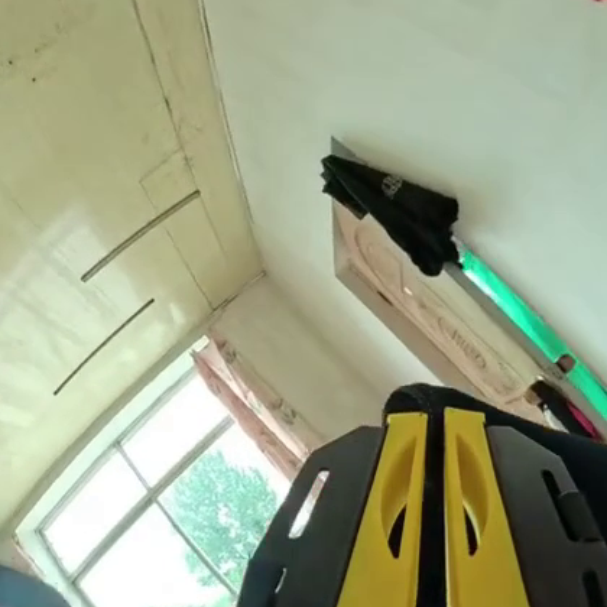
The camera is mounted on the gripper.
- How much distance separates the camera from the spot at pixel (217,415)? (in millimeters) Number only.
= 4049
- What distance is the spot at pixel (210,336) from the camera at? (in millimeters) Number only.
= 4139
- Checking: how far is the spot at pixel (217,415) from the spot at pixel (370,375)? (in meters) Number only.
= 1.621
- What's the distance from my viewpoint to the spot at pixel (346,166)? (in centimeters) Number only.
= 171.5
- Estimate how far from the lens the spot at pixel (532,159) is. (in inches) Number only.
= 38.3
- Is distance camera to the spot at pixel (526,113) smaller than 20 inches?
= no
